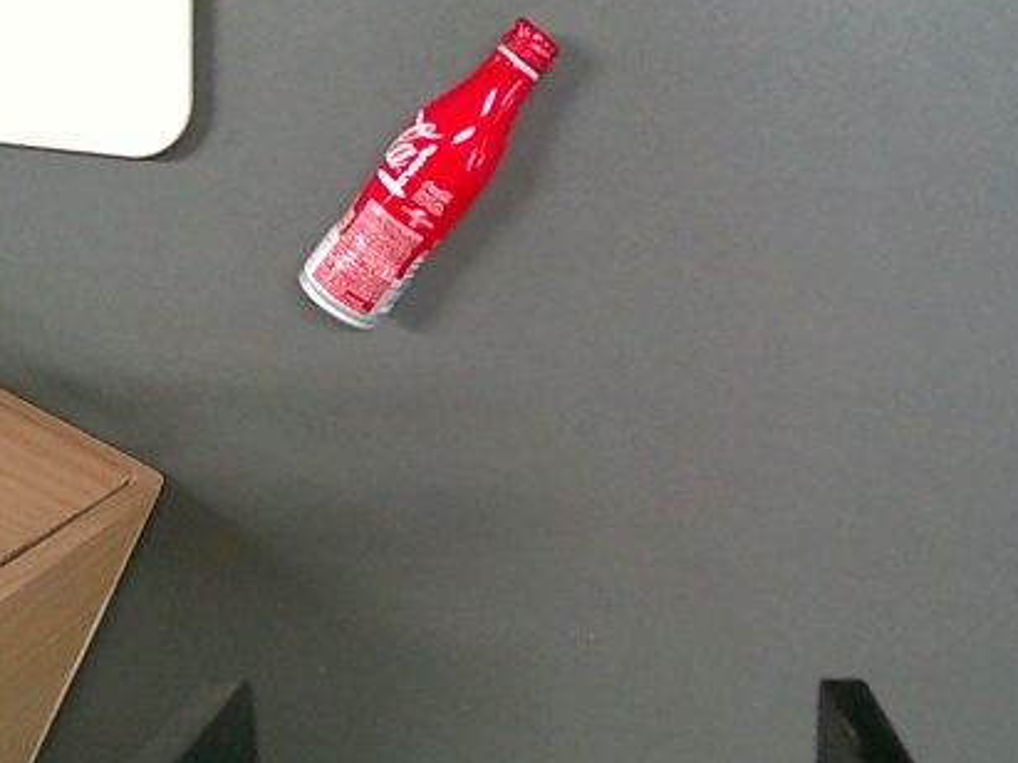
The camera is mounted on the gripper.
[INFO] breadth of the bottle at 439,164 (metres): 0.051
